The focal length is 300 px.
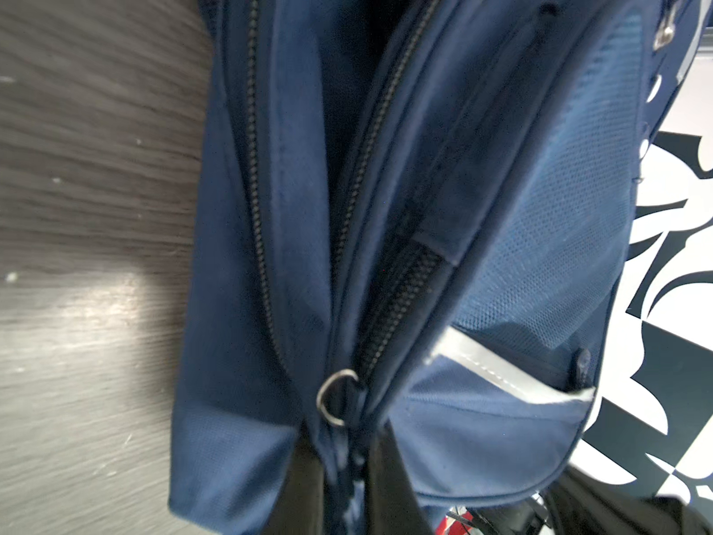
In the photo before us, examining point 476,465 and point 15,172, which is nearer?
point 15,172

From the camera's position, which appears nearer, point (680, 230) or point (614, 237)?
point (614, 237)

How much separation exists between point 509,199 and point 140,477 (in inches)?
6.92

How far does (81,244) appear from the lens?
0.08 metres

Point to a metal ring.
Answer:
[338,398]

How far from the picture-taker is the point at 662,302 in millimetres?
620

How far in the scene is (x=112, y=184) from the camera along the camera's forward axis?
0.270ft

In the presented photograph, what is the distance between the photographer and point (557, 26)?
0.206 ft

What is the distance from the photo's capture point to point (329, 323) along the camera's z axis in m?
0.09

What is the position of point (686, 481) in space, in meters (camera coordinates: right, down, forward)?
(0.599, 0.365, 0.594)

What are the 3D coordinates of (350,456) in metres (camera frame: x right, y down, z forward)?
(-0.002, 0.046, 0.081)

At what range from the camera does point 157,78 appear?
79 mm

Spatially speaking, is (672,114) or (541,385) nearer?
(541,385)

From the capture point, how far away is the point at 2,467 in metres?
0.09

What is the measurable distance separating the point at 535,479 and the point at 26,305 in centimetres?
22.1

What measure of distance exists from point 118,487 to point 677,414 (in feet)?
2.83

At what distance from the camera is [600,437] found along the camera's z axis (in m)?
0.67

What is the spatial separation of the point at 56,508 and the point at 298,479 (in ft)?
0.39
